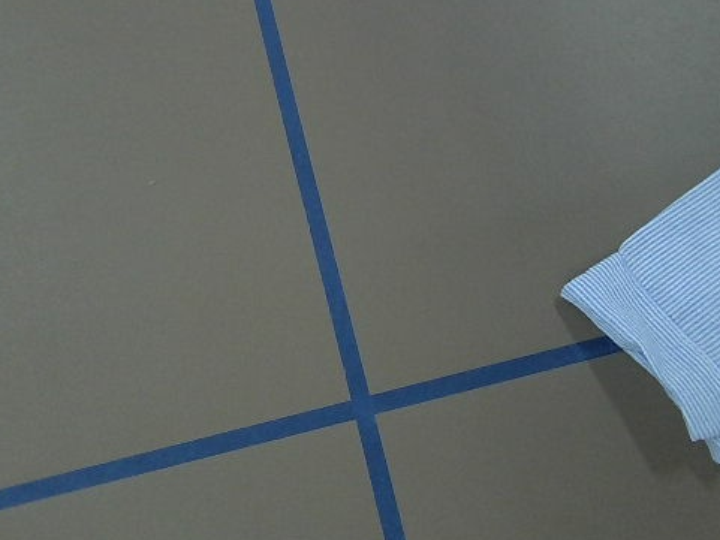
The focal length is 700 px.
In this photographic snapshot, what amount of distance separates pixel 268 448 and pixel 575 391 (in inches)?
6.36

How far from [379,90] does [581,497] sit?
24.8cm

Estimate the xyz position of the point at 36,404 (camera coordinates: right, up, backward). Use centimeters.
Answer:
(-17.1, -7.1, -36.8)

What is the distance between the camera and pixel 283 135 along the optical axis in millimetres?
404

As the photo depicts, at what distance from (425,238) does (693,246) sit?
0.145 m

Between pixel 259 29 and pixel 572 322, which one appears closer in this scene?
pixel 572 322

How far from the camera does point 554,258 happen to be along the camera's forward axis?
1.257 feet

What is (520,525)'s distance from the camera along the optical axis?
0.350m

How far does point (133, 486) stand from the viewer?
14.07 inches

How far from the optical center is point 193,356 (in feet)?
1.225

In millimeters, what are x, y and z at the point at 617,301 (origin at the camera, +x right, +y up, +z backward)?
(134, -16, -366)

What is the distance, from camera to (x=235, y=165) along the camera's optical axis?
40.0 centimetres

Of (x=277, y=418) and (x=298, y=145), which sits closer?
(x=277, y=418)

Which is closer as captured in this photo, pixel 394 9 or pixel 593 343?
pixel 593 343

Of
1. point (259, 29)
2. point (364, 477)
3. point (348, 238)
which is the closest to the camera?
point (364, 477)

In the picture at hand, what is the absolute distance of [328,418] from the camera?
1.195ft

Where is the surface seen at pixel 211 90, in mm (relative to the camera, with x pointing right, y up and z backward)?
(-89, 107, -412)

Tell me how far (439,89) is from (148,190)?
0.180 meters

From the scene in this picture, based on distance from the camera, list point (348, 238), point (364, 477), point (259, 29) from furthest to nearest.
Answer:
point (259, 29), point (348, 238), point (364, 477)

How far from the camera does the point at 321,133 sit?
404 millimetres

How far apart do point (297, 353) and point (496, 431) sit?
0.364ft

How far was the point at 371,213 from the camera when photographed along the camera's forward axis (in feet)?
1.285

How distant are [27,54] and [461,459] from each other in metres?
0.349
